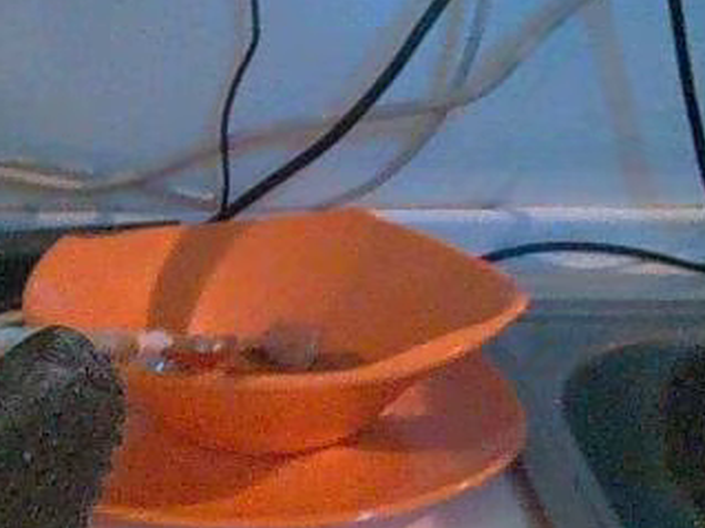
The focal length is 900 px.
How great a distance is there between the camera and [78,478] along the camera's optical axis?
9.1 centimetres

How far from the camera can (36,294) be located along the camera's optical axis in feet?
1.114

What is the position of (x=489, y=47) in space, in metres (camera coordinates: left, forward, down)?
(-0.075, 0.503, -0.119)

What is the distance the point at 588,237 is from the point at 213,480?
31.8 centimetres

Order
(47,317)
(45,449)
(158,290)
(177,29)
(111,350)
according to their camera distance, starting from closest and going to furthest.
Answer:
1. (45,449)
2. (111,350)
3. (47,317)
4. (158,290)
5. (177,29)

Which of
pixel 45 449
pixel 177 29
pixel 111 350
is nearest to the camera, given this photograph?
pixel 45 449

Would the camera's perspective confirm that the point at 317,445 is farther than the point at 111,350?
Yes

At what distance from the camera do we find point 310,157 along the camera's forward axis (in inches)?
18.09

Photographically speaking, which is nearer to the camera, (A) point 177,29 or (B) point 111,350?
(B) point 111,350

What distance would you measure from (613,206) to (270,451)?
31.2cm

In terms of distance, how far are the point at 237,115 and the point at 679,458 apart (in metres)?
0.432

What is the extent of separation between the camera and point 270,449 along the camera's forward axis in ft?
1.082

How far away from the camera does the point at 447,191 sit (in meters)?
0.545

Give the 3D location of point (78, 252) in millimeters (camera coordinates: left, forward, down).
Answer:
(119, 383, -5)

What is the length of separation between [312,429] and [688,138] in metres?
0.324

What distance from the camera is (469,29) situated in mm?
494

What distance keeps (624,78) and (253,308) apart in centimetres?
25.7

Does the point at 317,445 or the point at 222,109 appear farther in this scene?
the point at 222,109

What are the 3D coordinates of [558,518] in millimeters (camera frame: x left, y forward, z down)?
(-72, 315, 90)

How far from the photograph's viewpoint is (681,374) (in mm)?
97

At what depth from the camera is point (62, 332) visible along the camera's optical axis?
9.7cm

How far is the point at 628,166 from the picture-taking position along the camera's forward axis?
54.5cm

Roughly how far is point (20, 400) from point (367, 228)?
13.84 inches
